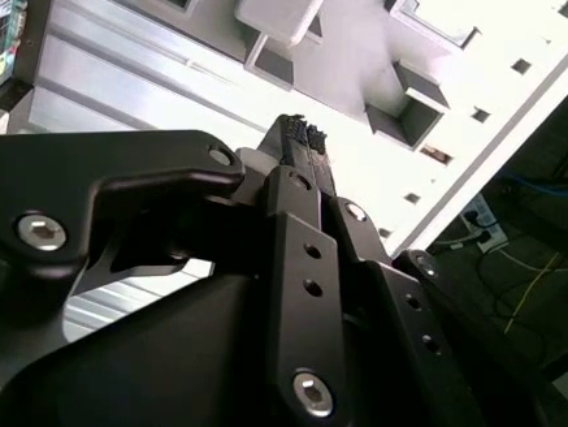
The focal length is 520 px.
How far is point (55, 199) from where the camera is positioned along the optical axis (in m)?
0.080

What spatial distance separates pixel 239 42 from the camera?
342 millimetres

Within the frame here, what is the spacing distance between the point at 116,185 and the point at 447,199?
364mm

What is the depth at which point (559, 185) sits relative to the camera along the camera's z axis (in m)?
1.324

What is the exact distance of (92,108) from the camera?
0.370m

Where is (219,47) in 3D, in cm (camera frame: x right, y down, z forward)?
(-4.3, -10.9, 34.5)

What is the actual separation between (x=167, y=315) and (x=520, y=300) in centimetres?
169.6

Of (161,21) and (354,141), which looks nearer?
(161,21)

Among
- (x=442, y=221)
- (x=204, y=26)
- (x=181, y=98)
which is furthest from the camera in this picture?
(x=442, y=221)

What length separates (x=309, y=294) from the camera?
0.090 m

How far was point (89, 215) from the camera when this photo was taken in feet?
0.268

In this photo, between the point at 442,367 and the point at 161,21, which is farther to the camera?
the point at 161,21

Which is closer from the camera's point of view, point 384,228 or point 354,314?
point 354,314

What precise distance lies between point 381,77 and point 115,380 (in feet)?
1.062

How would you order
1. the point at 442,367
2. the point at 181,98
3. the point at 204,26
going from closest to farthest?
the point at 442,367
the point at 204,26
the point at 181,98

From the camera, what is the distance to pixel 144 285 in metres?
0.476

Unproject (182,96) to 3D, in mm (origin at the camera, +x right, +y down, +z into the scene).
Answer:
(-72, -82, 367)

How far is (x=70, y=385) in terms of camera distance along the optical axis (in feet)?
0.195

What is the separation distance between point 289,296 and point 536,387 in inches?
2.33

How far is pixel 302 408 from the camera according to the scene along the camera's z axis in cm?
6.7

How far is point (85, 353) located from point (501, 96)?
1.202 ft

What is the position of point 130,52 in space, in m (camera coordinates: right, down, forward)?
(-0.103, -0.108, 0.348)

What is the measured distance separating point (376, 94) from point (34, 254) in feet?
1.054
